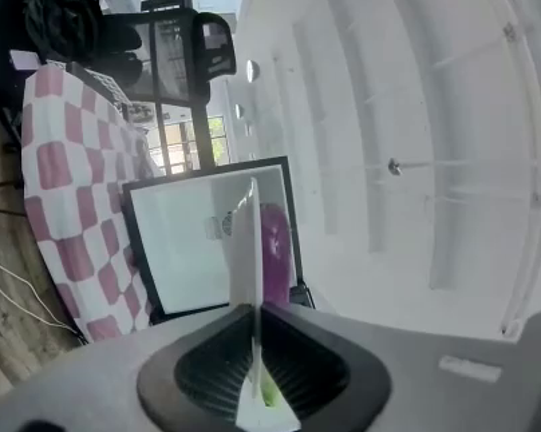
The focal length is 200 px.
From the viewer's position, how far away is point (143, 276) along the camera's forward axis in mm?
536

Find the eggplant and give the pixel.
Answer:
(276, 246)

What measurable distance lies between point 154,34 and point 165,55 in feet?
0.43

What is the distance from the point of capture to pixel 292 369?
0.08 meters

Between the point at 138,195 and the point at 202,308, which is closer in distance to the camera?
the point at 138,195

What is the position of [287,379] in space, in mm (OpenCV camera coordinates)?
(10, 82, 87)

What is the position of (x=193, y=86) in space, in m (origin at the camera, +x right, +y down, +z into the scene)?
(-0.322, -0.566, 0.739)

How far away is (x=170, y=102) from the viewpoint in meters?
0.72

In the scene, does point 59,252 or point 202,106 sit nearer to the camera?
point 59,252

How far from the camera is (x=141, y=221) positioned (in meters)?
0.52

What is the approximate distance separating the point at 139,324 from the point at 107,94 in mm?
700

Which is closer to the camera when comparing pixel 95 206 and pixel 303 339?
pixel 303 339

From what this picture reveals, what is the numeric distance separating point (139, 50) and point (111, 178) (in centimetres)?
64.6

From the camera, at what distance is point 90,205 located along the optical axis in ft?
1.13

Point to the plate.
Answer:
[248,249]

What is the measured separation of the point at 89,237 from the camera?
0.32 metres

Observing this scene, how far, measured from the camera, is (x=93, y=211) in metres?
0.35

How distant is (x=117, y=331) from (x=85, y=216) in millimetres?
270

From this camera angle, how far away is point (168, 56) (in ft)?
2.19
